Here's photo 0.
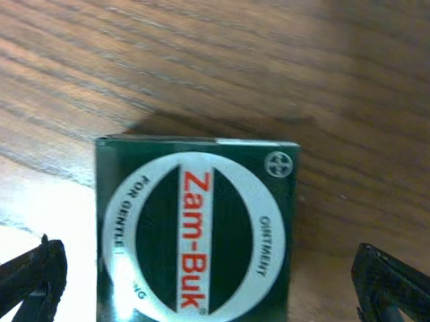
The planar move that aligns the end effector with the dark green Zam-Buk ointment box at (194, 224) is 0.2 inches left and 0.6 inches up.
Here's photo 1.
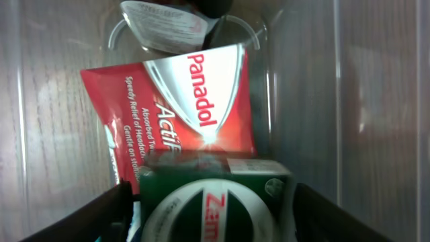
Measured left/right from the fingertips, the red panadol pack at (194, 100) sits 0.3 inches left.
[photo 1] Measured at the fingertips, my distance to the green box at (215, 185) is 0.9 inches.
